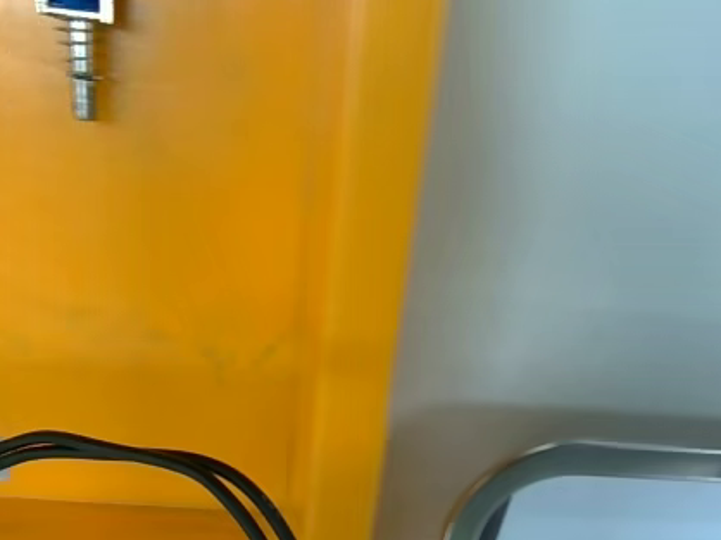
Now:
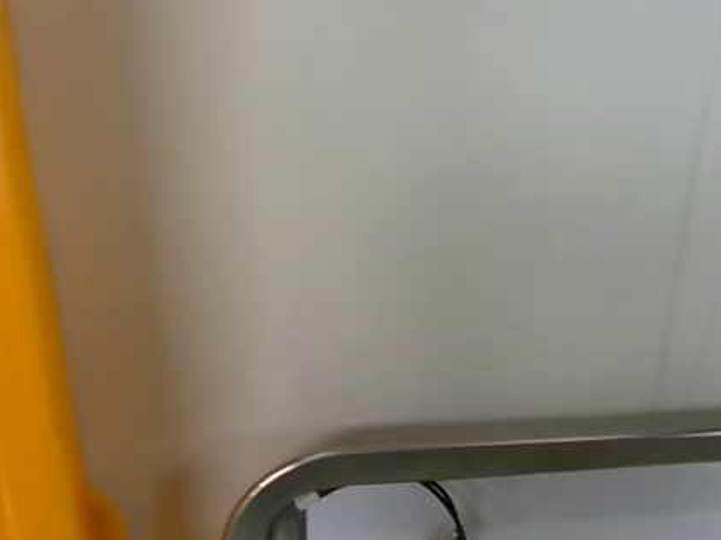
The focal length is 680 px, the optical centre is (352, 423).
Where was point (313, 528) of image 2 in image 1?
[506, 508]
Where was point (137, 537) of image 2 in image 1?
hidden
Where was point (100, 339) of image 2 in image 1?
hidden
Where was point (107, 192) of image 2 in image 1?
hidden
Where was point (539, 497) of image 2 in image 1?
out of view
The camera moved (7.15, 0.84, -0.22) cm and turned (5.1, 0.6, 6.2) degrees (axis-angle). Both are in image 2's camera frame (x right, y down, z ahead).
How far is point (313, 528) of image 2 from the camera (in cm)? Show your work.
Match in image 1: (506, 508)
Lens distortion: small
Without the rotation = (506, 508) rotated by (-5.1, -0.6, -6.2) degrees = (512, 553)
Parallax in x = 512 - 313 = 199 px
Pixels from centre = 512 - 352 = 160 px
Depth = (focal length × move right - pixels from centre × move ahead) / parallax = (680 × 7.15 - 160 × (-0.22)) / 199 = (4862 - (-35.2)) / 199 = 4897.2 / 199 = 24.6 cm
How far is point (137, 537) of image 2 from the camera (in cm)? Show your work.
Match in image 1: hidden, so can't triangulate
Depth by eye ≈ 24.5 cm
